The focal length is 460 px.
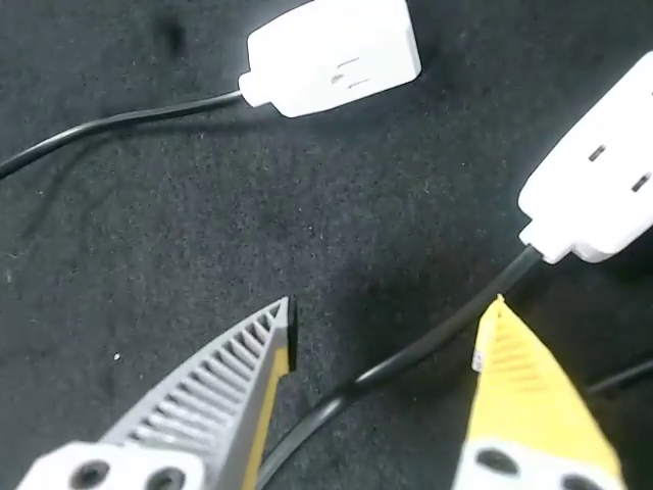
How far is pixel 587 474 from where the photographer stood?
70mm

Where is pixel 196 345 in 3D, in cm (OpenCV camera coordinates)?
(-4.1, 3.7, 16.0)

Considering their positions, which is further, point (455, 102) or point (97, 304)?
point (97, 304)

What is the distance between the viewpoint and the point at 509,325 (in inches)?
4.21

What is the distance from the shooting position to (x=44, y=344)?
7.11 inches

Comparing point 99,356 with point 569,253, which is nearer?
point 569,253

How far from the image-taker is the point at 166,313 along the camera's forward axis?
16.6 centimetres

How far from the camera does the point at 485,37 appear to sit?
0.488ft

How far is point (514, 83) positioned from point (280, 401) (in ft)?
0.41

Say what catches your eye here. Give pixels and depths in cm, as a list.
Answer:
- socket [602,184]: 11.3 cm

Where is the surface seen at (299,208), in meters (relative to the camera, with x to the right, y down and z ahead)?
(-0.005, -0.010, 0.157)

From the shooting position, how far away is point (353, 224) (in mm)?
150

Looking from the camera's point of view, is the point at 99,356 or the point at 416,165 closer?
the point at 416,165

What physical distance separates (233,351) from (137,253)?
0.08 metres

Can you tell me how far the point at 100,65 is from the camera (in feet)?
0.64

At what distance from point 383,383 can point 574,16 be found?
126mm

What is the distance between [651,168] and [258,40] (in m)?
0.11

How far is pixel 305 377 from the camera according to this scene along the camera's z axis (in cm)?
14.7
